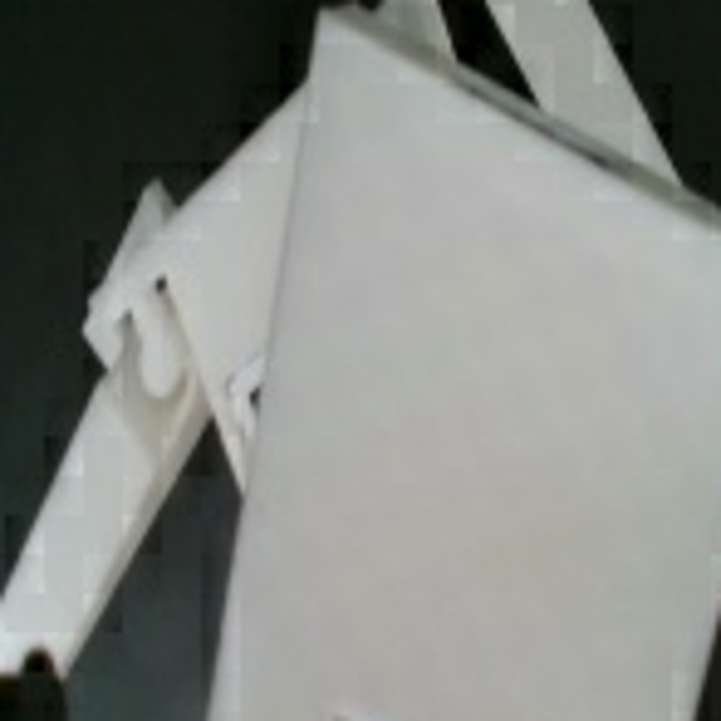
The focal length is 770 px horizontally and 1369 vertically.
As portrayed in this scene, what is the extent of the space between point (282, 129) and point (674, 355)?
0.208 ft

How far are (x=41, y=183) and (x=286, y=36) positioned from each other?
0.295ft

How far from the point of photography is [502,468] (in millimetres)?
93

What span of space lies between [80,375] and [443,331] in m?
0.216

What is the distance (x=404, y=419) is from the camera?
94 millimetres

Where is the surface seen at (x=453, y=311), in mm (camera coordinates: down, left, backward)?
(-3, -11, -91)

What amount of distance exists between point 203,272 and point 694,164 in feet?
0.578

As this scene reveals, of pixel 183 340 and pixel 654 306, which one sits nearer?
pixel 654 306

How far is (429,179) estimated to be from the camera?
8.8 centimetres

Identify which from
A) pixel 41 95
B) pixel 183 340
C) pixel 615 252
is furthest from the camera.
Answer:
pixel 41 95

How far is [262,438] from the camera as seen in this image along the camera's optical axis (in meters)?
0.098

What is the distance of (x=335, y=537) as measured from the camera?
0.320 feet

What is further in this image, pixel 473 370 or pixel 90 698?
pixel 90 698

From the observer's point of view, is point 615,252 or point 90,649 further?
point 90,649

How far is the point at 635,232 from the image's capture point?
8.5 cm

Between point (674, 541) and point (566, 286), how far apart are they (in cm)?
2.1

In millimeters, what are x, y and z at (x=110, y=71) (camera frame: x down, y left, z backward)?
(-54, 83, -261)

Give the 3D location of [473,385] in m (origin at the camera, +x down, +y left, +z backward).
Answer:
(0.002, -0.013, -0.092)

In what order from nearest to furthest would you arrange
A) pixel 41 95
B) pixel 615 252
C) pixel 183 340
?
1. pixel 615 252
2. pixel 183 340
3. pixel 41 95

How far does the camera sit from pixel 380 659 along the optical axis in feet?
0.324

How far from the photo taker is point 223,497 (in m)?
0.279

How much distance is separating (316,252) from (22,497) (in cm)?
23.1

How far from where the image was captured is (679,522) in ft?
0.293
